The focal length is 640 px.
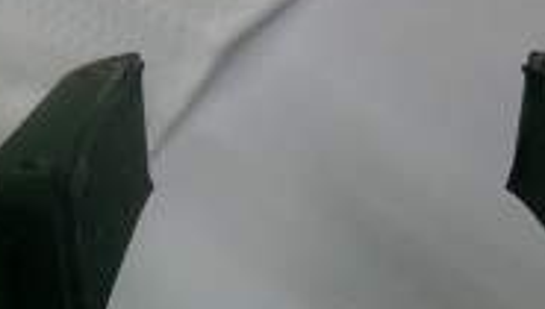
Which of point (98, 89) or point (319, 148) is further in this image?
point (319, 148)

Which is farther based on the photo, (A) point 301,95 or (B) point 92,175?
(A) point 301,95

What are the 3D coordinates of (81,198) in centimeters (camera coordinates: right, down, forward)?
(-2.2, 0.5, 7.5)

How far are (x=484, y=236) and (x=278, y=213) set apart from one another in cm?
4.9

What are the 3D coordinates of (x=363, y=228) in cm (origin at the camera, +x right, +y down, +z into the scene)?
(2.2, 1.7, 15.4)

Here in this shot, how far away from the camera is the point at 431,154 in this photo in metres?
0.16

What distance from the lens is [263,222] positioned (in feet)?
0.52

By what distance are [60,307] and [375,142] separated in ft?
0.34

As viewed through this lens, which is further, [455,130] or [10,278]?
[455,130]

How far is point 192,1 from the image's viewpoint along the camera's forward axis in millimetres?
191

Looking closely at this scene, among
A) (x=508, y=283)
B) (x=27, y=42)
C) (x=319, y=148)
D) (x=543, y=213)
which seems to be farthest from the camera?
(x=27, y=42)

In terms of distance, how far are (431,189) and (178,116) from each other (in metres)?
0.07

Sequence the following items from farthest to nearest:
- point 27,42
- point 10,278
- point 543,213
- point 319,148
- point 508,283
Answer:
point 27,42 > point 319,148 > point 508,283 > point 543,213 > point 10,278

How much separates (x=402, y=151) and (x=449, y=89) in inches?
0.87

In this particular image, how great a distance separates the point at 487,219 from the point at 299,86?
0.06 metres

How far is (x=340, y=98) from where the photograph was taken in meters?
0.17

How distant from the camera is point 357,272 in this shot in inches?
5.88

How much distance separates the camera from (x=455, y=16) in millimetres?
177

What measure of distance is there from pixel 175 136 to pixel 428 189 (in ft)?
0.22

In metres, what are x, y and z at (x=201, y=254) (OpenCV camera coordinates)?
(-0.017, 0.024, 0.158)

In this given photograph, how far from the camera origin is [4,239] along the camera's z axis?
0.240 feet

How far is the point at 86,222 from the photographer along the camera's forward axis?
0.254 feet

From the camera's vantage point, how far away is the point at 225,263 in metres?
0.16
